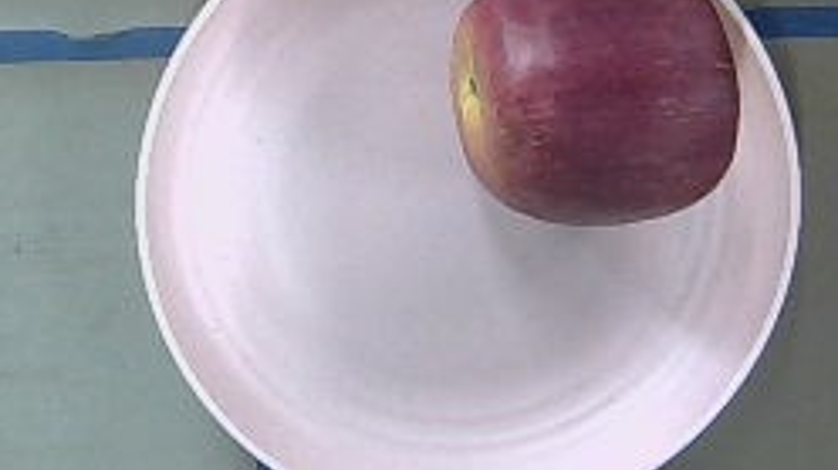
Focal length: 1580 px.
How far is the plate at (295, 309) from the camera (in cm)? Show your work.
Actual size: about 19.7 cm
Edges: (136, 202), (799, 202)
Size in the image = 799 - 136 = 663 px
Depth = focal length * actual size / size in the image = 1580 * 19.7 / 663 = 46.9 cm
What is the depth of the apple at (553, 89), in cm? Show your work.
Actual size: about 7.7 cm
Edges: (454, 89), (738, 89)
Size in the image = 738 - 454 = 284 px
Depth = focal length * actual size / size in the image = 1580 * 7.7 / 284 = 42.8 cm
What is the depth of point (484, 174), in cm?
44.2
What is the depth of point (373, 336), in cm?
49.6
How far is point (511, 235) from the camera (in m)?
0.494
